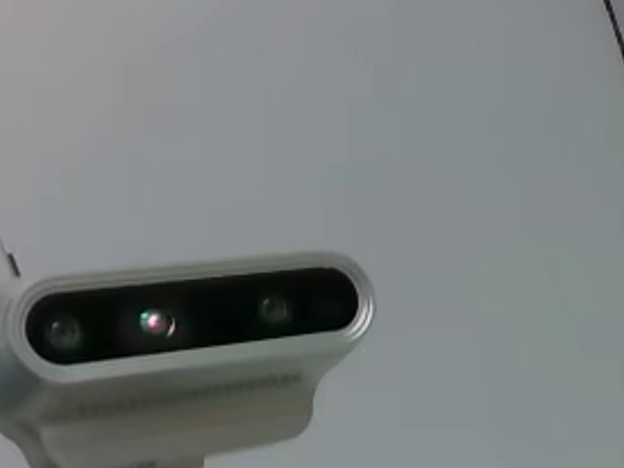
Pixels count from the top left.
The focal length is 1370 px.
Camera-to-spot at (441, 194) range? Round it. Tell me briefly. The depth is 34 inches.
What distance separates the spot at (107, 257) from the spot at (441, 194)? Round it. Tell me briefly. 8 inches
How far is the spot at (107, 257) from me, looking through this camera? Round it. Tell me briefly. 33 inches or so.
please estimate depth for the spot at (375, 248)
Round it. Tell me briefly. Looks like 34 inches.
